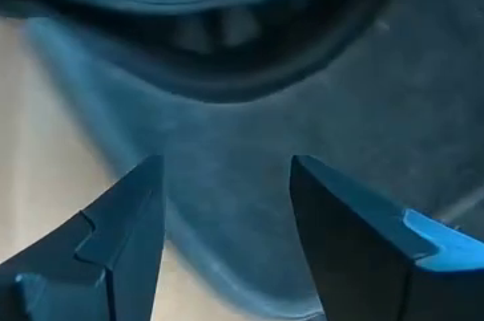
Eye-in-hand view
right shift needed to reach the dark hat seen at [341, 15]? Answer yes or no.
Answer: yes
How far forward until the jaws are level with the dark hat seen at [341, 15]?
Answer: 67 millimetres ahead.
